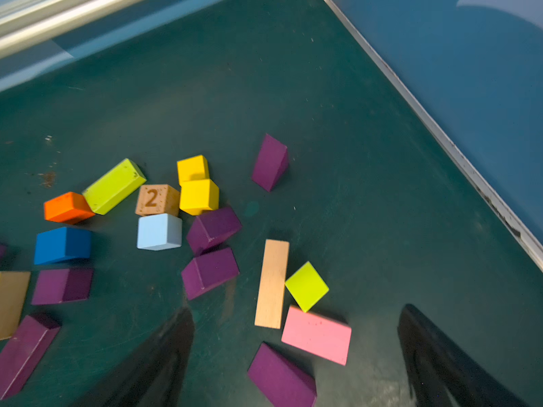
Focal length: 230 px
nearer to lens (the surface at (277, 81) / the purple brick at (282, 376)): the purple brick at (282, 376)
farthest of the pink block at (316, 335) and the surface at (206, 143): the surface at (206, 143)
depth to the surface at (308, 335): 21.4 cm
distance the purple brick at (282, 376) to the wooden bar at (271, 284): 7.2 cm
distance camera to the wooden bar at (271, 284): 23.0 cm
the surface at (235, 269) distance from viewpoint: 25.0 cm
